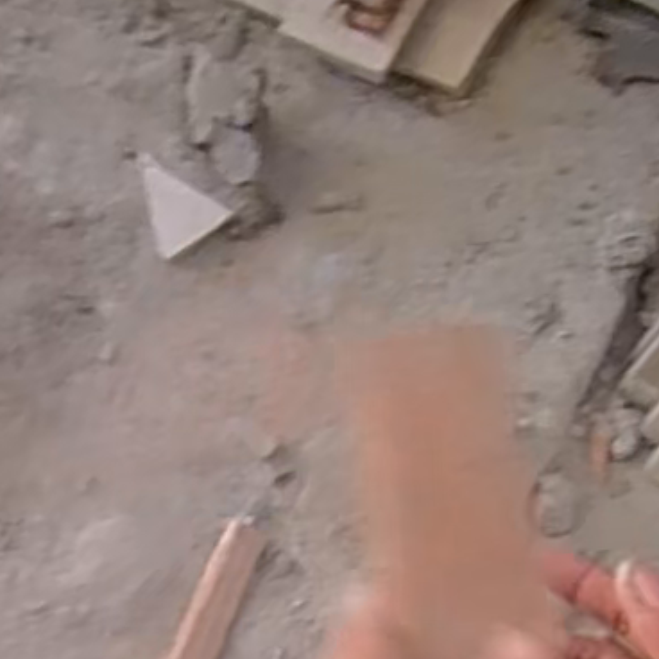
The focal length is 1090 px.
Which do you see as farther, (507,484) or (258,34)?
(258,34)

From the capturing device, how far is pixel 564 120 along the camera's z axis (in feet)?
1.768

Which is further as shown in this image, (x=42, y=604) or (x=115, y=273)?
(x=115, y=273)

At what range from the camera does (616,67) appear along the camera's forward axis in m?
0.537

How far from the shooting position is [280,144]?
1.734 ft

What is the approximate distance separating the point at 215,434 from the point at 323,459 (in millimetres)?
50

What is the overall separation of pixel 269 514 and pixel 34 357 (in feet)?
0.443

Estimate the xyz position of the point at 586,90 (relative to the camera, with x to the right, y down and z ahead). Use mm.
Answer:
(124, -115, 541)

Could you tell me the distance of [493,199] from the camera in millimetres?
530

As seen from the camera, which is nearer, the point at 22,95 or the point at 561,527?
the point at 561,527

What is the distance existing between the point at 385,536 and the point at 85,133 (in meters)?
0.245

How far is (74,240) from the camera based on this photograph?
0.522m

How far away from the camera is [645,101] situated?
0.535 m

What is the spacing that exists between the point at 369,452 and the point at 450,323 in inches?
2.84

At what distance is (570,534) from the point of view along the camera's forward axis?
19.78 inches

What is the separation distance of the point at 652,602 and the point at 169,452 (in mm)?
246

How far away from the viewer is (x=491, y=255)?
1.707 ft

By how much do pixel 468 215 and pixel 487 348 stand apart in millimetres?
67

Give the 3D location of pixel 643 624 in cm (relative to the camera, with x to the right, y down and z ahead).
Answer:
(8.7, 8.2, 30.2)

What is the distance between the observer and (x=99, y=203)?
0.527 meters

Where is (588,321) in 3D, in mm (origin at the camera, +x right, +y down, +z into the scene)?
(118, -3, 506)
